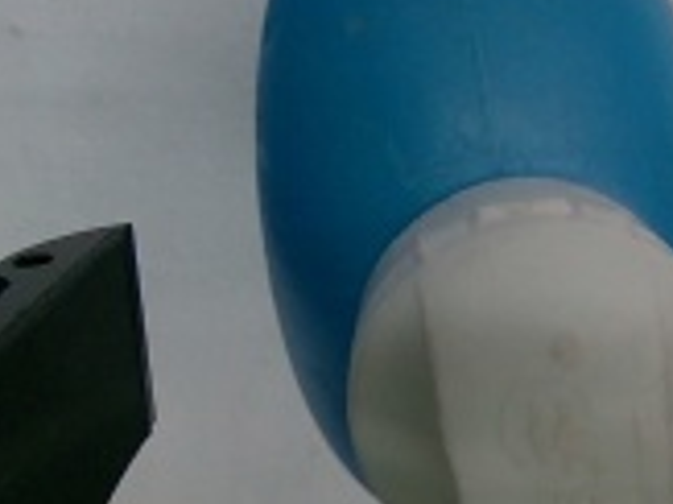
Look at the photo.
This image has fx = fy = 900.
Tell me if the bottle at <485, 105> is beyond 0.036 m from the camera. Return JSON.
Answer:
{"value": true}
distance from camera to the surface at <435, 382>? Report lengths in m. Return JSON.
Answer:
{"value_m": 0.067}
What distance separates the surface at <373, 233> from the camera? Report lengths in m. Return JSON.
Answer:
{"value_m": 0.084}
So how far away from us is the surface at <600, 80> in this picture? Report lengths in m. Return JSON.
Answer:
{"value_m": 0.086}
